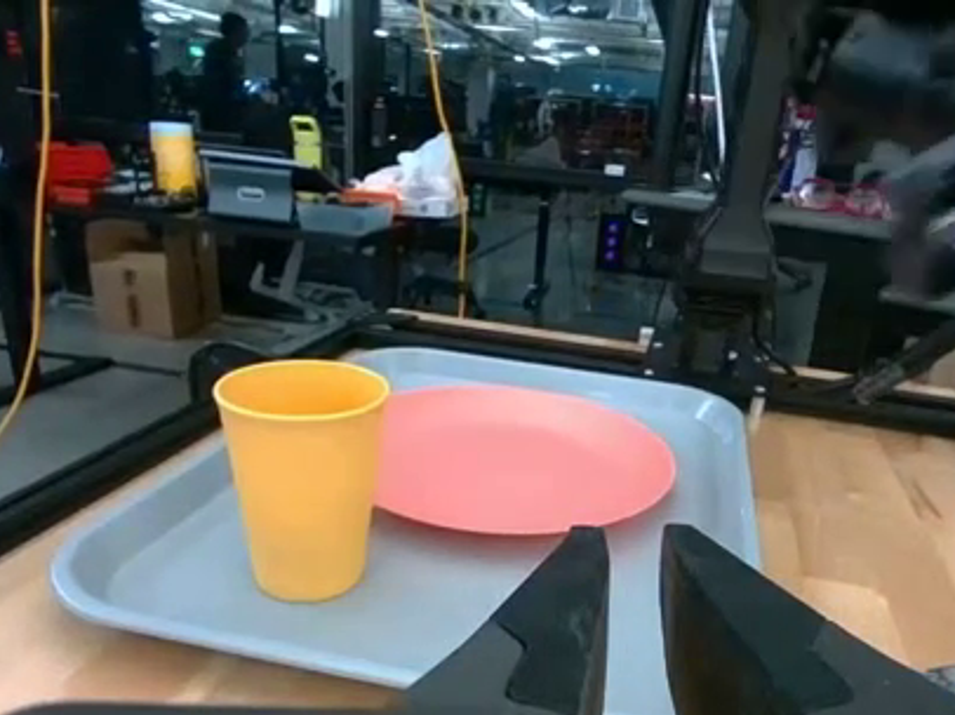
[request] Which way should a virtual pan shift the view, left or right, so that the cup drifts toward the centre?
[A] left
[B] right
[reply] [A]
[request] For someone facing the lens head-on, which arm, left or right, would have to reach across their body to touch the cup?
[A] left
[B] right
[reply] [A]
